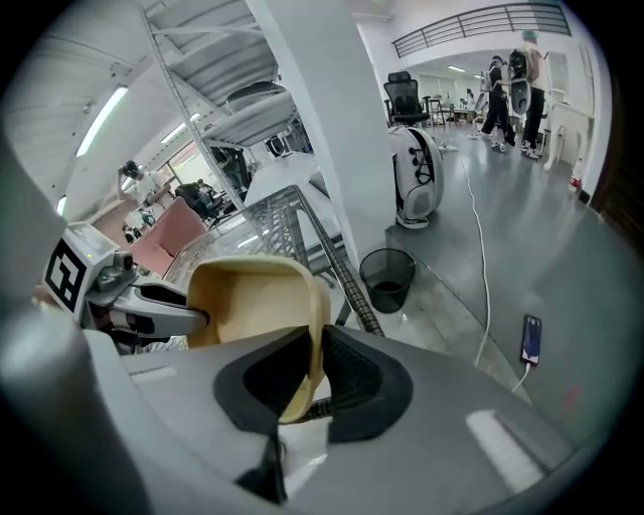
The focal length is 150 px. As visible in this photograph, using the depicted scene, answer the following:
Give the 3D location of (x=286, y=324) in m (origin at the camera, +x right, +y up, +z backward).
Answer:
(-0.032, -0.070, -0.143)

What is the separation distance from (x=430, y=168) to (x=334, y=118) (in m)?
0.434

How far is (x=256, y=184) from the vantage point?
3.443 ft

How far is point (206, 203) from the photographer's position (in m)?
2.883

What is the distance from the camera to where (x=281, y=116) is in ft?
2.658

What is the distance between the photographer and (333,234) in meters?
1.038

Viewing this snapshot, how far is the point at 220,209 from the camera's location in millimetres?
2898

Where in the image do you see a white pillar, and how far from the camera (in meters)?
(342, 151), 0.447 meters

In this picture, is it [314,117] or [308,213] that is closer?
[308,213]

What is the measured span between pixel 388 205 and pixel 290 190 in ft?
1.398

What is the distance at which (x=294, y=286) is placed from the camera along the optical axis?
0.145m

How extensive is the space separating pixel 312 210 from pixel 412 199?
1.605 ft

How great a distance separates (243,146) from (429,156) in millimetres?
1727

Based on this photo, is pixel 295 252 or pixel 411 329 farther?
pixel 411 329

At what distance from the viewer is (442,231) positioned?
575mm

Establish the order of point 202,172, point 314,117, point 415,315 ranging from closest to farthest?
point 314,117
point 415,315
point 202,172

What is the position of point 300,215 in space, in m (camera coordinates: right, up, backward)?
(-0.049, 0.105, -0.404)

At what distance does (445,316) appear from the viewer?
1.538 ft
